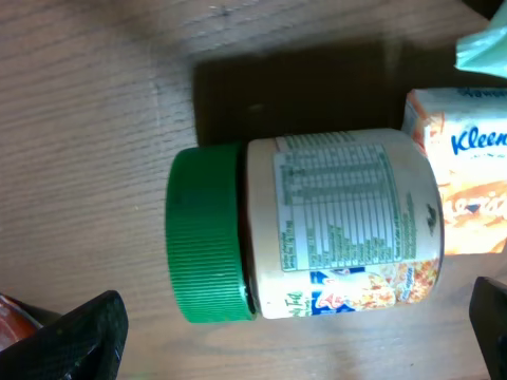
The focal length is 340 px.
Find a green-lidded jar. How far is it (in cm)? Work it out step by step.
Position in the image: (305, 216)
Opposite edges: (167, 236), (441, 214)
Size in the image = sqrt((441 - 167)^2 + (236 - 214)^2) = 275 px
Actual size ≈ 8.2 cm
Depth = focal length * actual size / size in the image = 340 * 8.2 / 275 = 10.1 cm
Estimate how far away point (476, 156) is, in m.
0.118
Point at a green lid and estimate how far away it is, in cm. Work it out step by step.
Position in the image: (202, 206)
Opposite edges: (199, 148), (213, 321)
Size in the image = sqrt((213 - 199)^2 + (321 - 148)^2) = 174 px
Actual size ≈ 5.8 cm
Depth = focal length * actual size / size in the image = 340 * 5.8 / 174 = 11.3 cm
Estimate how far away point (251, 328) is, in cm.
23.8
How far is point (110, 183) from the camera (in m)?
0.156
